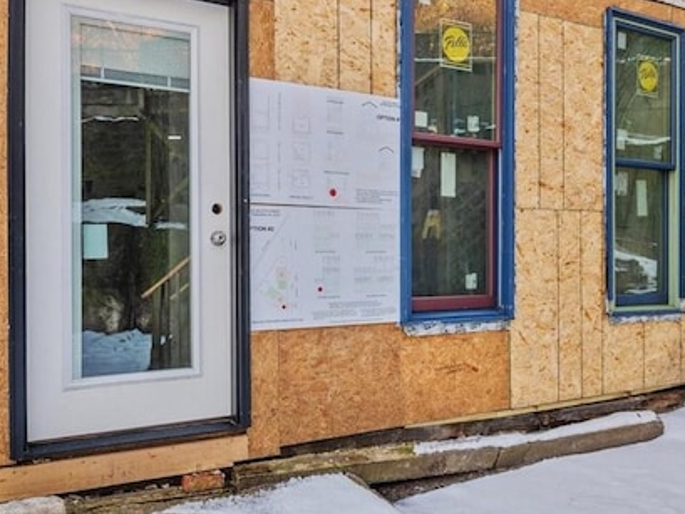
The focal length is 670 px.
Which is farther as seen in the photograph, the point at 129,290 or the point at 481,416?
the point at 481,416

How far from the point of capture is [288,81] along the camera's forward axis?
3.04 m

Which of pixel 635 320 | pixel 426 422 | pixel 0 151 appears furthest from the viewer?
pixel 635 320

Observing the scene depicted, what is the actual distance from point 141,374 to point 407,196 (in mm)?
1565

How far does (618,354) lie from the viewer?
14.0 ft

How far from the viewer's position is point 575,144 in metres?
4.06

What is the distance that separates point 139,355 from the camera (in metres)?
2.75

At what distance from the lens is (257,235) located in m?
2.94

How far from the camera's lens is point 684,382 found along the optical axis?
4.67 m

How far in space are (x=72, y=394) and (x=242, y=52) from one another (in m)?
1.57

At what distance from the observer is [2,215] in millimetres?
2391

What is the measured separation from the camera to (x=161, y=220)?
2.80m

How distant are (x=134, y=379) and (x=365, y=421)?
114 centimetres

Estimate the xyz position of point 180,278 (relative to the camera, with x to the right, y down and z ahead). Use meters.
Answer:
(-0.69, 0.09, 2.84)

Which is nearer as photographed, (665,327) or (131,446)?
(131,446)

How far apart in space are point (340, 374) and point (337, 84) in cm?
138

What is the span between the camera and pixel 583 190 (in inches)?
161

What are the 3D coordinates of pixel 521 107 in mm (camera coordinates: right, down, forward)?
(1015, -846, 3812)

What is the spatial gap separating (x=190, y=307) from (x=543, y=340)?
83.0 inches

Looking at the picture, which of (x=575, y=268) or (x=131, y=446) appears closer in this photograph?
(x=131, y=446)

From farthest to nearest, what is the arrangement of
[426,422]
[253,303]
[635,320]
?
[635,320] > [426,422] > [253,303]

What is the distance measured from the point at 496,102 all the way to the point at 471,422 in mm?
1772

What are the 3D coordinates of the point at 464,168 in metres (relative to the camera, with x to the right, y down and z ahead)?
(0.68, -0.49, 3.73)
